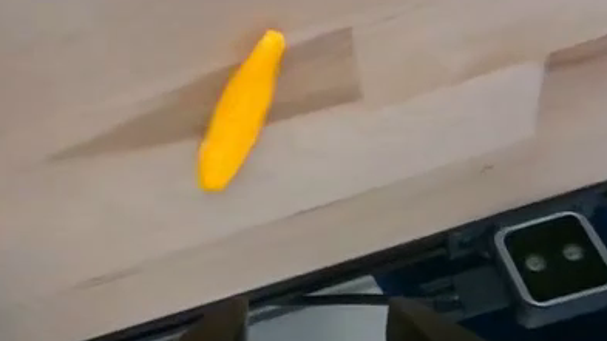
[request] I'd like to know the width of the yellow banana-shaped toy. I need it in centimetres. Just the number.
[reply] 1.7
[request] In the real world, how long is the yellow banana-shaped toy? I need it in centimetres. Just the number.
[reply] 6.2
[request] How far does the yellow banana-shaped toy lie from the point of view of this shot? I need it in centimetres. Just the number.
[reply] 16.8
